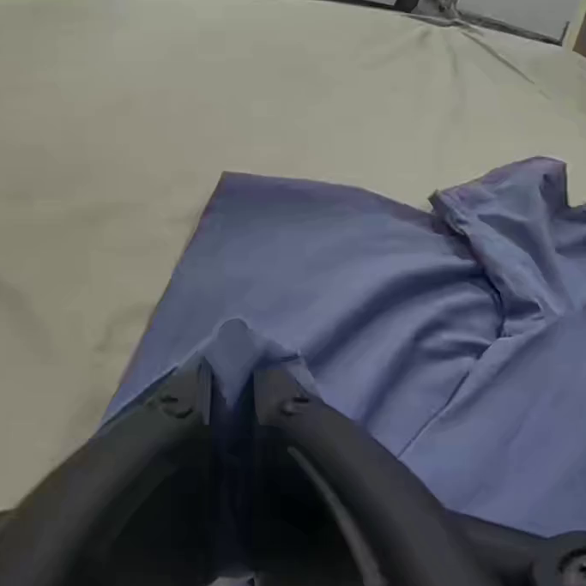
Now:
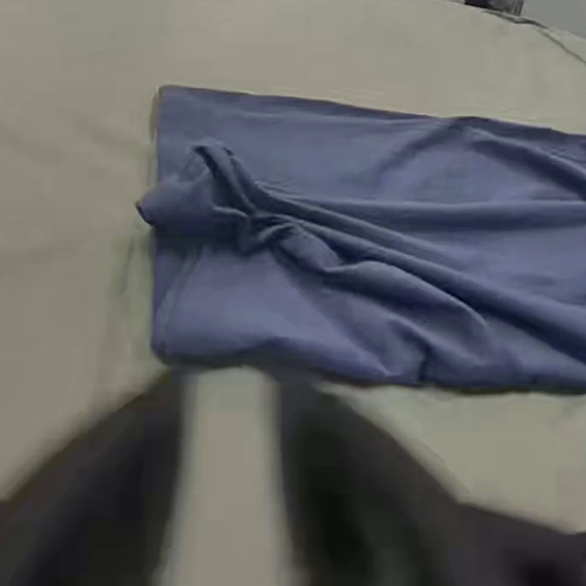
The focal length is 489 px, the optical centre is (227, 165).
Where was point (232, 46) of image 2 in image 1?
[94, 101]
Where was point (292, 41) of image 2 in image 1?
[165, 86]
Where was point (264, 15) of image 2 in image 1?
[143, 51]
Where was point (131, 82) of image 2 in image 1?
out of view
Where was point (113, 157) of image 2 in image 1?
out of view
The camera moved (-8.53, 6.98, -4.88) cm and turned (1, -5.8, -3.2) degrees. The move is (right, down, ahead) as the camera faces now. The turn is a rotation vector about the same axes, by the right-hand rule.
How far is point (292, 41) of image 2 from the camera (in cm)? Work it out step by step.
Same point in image 1: (165, 86)
Lens distortion: small
With the camera's turn undone = (165, 86) rotated by (-1, 5.8, 3.2) degrees = (219, 93)
Parallax in x = 219 − 292 = -73 px
Pixels from centre = 219 − 227 = -8 px
Depth = (focal length × move right − pixels from centre × move ahead) / parallax = (489 × (-8.53) − (-8) × (-4.88)) / (-73) = (-4171.17 − 39.04) / (-73) = -4210.21 / (-73) = 57.7 cm
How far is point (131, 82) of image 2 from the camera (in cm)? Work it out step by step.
Same point in image 1: out of view, so can't triangulate
Depth ≈ 42.3 cm
